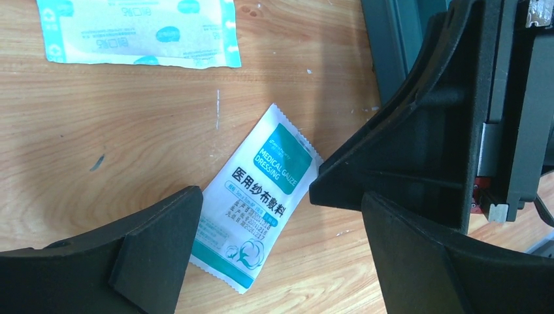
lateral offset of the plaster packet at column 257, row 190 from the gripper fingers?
left by 1.5 centimeters
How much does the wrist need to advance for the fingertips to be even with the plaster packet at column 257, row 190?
1.4 centimeters
